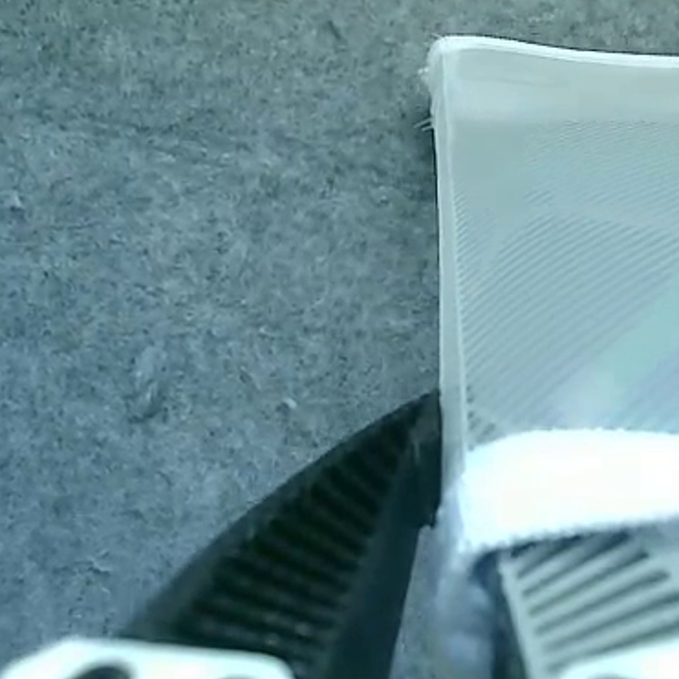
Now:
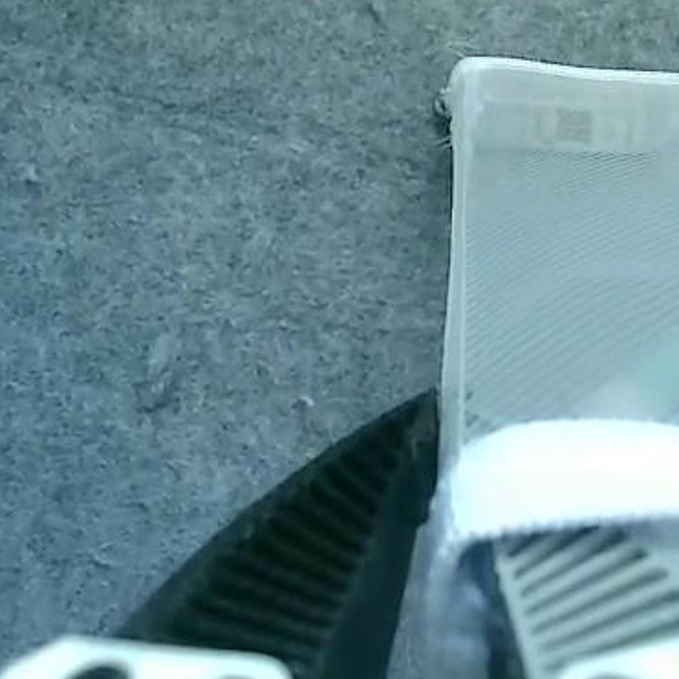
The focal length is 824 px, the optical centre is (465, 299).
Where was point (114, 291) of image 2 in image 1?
[99, 309]
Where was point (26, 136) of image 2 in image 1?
[8, 165]
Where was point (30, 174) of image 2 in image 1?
[14, 201]
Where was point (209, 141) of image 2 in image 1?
[183, 160]
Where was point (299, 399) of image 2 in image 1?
[282, 402]
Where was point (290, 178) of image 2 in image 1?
[262, 191]
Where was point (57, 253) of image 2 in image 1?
[44, 275]
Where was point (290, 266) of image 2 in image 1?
[266, 275]
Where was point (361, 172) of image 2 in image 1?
[330, 182]
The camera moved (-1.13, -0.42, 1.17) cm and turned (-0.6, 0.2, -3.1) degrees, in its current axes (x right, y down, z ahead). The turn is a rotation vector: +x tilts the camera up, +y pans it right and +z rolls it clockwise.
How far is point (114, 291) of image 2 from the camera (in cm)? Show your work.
Match in image 1: (99, 309)
Lens distortion: small
Without the rotation = (99, 309) rotated by (0.6, -0.2, 3.1) degrees = (96, 280)
Disparity in x = 96 - 114 = -18 px
Pixels from centre = 96 - 465 = -369 px
Depth = (focal length * move right - pixels from centre * move ahead) / disparity = (824 * (-1.13) - (-369) * 1.17) / (-18) = (-931.12 - (-431.73)) / (-18) = -499.39 / (-18) = 27.7 cm
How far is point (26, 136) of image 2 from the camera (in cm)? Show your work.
Match in image 1: (8, 165)
Lens distortion: small
Without the rotation = (8, 165) rotated by (0.6, -0.2, 3.1) degrees = (12, 131)
Disparity in x = 12 - 26 = -14 px
Pixels from centre = 12 - 465 = -453 px
Depth = (focal length * move right - pixels from centre * move ahead) / disparity = (824 * (-1.13) - (-453) * 1.17) / (-14) = (-931.12 - (-530.01)) / (-14) = -401.11 / (-14) = 28.7 cm
